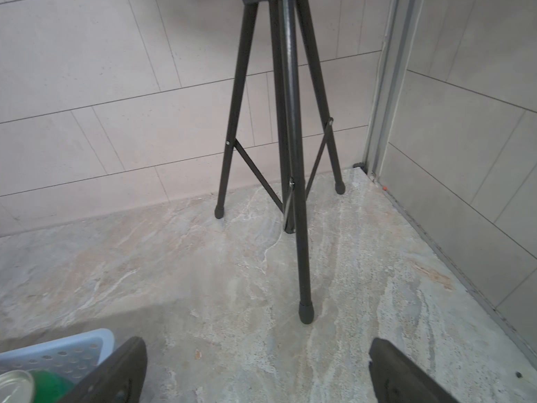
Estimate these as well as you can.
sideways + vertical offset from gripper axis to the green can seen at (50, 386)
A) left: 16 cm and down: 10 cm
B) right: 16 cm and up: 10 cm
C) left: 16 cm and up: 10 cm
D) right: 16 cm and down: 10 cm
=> A)
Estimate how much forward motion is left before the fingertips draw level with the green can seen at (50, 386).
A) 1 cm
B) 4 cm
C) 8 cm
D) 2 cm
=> B)
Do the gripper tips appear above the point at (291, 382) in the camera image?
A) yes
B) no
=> A)
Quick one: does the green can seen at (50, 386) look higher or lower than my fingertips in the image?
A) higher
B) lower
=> B)
